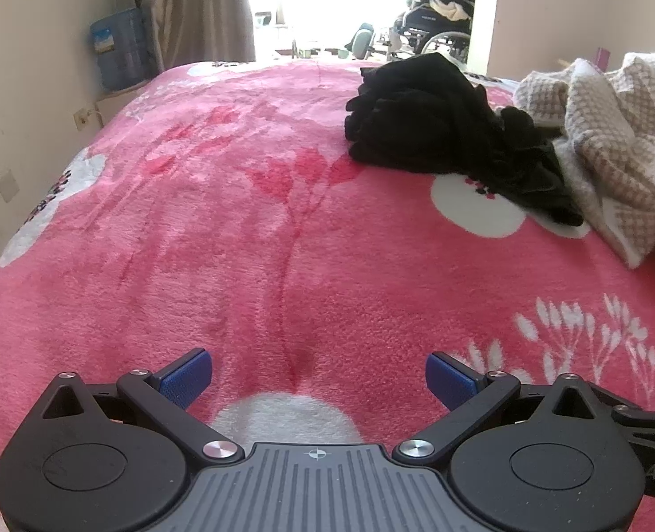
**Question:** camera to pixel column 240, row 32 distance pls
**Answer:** 119.7 cm

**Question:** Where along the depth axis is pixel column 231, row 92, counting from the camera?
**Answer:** 48.9 cm

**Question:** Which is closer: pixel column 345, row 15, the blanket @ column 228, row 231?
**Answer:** The blanket @ column 228, row 231

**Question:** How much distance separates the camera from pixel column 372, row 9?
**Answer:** 180.8 cm

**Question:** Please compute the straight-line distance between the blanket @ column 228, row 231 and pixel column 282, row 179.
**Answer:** 8.2 cm

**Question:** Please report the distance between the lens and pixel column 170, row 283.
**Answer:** 20.9 cm

